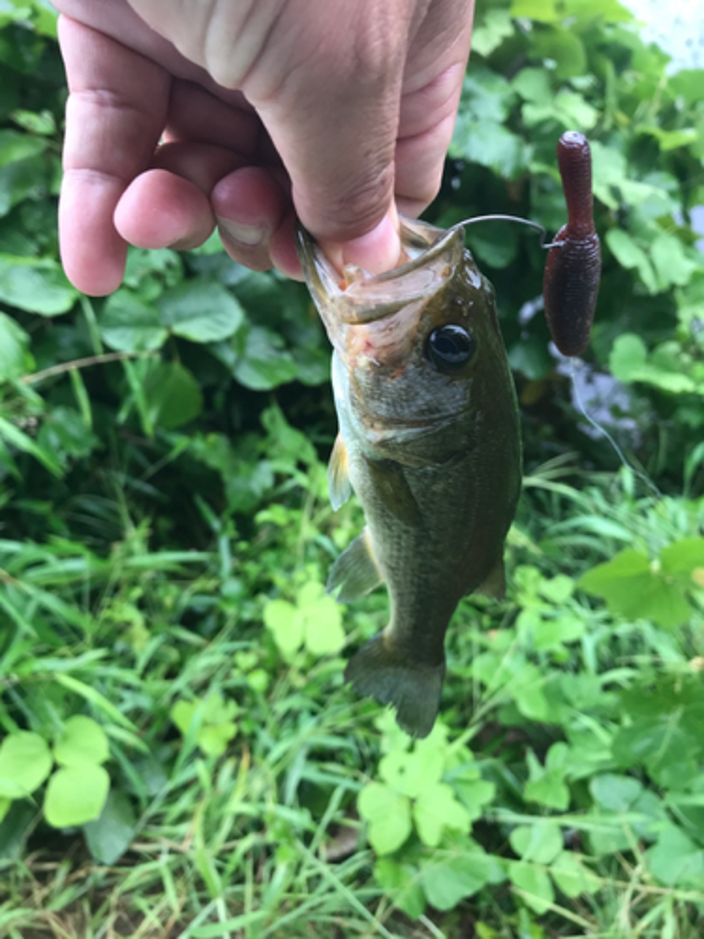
The estimated depth of the fish from the camera is twenty-four centimetres.
The estimated depth of the brown lure at pixel (573,252) from the camera is nineteen centimetres.
The estimated depth of point (393,523) from the camera is twenty-five centimetres.
The estimated depth of point (693,551) from the camera is thirty-one centimetres.
The estimated depth of point (421,639) from the camera is twenty-eight centimetres.
The estimated depth of point (421,697) from the camera is twenty-eight centimetres.
In the real scene, the brown lure at pixel (573,252) and the fish at pixel (417,453) are separated by eight centimetres, point to point.
